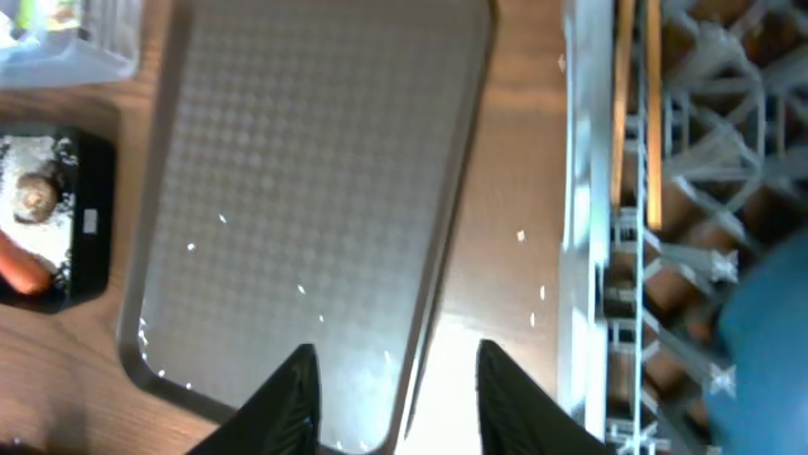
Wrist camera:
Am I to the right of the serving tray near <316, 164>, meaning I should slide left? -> yes
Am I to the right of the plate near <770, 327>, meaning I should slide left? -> no
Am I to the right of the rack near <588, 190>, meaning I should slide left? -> no
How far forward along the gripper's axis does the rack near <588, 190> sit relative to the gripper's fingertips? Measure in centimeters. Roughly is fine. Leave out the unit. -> 12
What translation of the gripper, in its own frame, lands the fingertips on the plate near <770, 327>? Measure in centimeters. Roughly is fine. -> 16 right; 4 down; 7 forward
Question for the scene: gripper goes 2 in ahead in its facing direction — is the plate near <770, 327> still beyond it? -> yes
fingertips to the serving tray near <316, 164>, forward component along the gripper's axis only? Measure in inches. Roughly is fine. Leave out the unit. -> 11
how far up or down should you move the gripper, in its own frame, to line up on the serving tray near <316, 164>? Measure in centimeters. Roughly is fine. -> 3 down
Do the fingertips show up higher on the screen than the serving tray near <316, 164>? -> no
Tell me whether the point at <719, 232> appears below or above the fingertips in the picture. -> above
